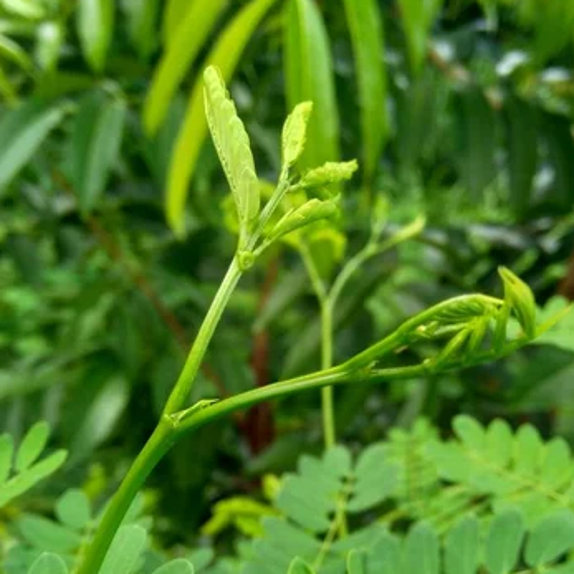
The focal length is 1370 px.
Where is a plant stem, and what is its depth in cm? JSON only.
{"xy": [202, 341], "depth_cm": 23.2}
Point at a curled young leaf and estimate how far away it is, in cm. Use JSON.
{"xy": [232, 148], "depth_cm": 23.8}
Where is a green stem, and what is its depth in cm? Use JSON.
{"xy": [133, 483], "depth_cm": 23.5}
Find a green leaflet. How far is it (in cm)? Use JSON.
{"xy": [196, 101], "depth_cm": 52.1}
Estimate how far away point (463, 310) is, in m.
0.235
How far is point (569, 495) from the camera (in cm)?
36.9
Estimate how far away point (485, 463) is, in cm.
39.9
